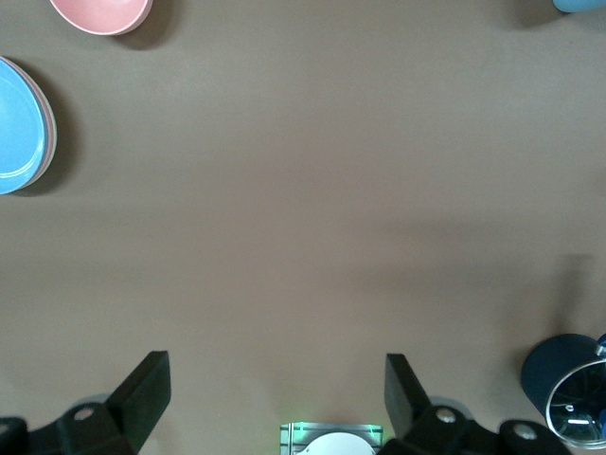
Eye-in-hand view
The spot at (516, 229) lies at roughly 23.0 inches from the camera.
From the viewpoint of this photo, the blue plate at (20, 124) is 20.9 inches away.
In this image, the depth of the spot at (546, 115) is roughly 21.3 inches.
